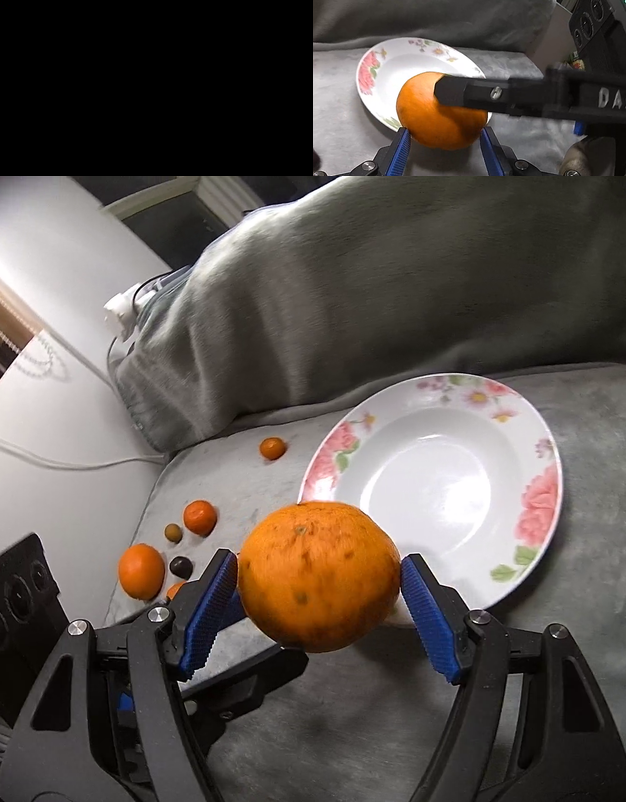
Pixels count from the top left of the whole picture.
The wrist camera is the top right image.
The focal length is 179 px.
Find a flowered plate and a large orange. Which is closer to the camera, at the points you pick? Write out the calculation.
Flowered plate: pixel (368, 72), depth: about 20.4 cm
Large orange: pixel (426, 121), depth: about 11.6 cm
Compare the depths: 11.6 < 20.4
Answer: large orange
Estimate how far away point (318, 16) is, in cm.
21.0
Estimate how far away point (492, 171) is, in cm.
8.5
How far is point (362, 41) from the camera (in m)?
0.270
